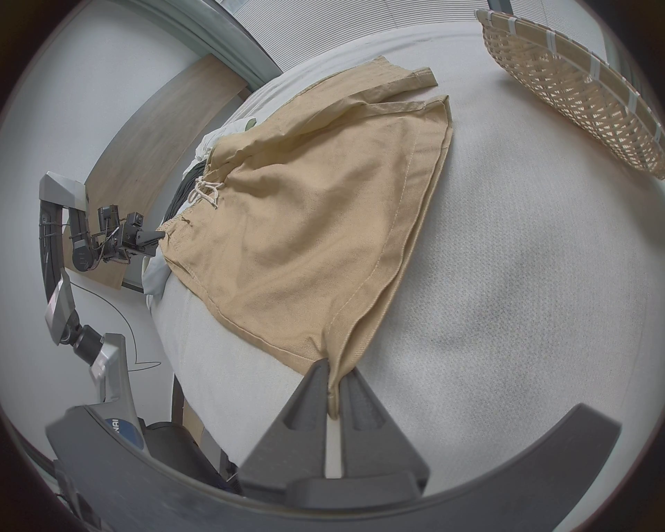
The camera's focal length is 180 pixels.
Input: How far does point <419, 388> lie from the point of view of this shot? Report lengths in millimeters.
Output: about 70 millimeters
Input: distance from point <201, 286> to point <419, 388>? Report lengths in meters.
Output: about 0.254 meters
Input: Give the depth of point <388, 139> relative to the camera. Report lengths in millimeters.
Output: about 125 millimeters
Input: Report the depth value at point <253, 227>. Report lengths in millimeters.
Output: about 179 millimeters
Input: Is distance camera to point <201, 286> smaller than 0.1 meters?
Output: no
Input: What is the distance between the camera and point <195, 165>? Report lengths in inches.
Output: about 17.5 inches
